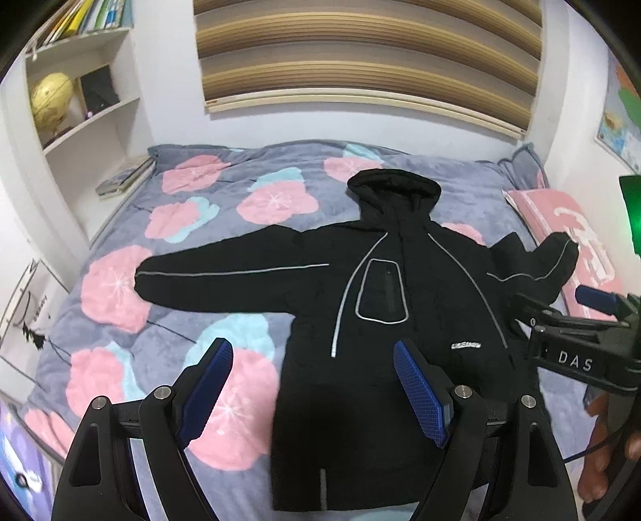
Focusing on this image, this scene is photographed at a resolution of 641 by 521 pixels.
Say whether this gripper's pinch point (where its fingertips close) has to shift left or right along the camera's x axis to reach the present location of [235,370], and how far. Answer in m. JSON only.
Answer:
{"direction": "left", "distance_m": 0.144}

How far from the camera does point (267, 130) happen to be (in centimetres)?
85.2

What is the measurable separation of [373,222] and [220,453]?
0.599 m

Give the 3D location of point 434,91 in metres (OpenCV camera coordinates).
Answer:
(0.432, -0.663, 0.651)

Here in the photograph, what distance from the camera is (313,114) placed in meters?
0.801

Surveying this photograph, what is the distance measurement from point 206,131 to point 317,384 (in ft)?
3.293

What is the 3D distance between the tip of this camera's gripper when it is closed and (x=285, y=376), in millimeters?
285

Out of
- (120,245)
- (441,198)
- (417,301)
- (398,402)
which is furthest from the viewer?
(441,198)

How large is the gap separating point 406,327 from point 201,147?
3.334 feet

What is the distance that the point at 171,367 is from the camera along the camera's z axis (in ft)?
1.255

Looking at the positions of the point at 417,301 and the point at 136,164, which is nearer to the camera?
the point at 417,301

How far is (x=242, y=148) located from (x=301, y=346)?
0.859m

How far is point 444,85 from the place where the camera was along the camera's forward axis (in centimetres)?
62.2

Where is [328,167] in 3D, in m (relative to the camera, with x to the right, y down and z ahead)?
(0.038, -0.363, 0.807)

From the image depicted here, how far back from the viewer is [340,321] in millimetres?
447

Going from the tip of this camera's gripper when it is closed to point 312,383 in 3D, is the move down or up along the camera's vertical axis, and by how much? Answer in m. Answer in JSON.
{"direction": "down", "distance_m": 0.144}

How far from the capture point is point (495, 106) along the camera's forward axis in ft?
2.054

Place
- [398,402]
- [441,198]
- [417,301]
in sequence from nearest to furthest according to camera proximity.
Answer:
1. [398,402]
2. [417,301]
3. [441,198]

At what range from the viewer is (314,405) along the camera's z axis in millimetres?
342

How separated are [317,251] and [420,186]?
1.245 ft

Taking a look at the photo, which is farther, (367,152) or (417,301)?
(367,152)

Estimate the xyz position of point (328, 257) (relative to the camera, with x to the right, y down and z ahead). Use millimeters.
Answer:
(25, -33, 544)

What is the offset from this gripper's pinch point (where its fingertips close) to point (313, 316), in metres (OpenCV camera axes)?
(-0.008, 0.047, 0.321)

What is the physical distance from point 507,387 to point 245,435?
0.481 metres

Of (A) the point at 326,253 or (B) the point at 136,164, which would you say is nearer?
(A) the point at 326,253

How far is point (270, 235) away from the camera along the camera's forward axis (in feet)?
1.855

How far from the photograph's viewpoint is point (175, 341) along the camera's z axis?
0.420m
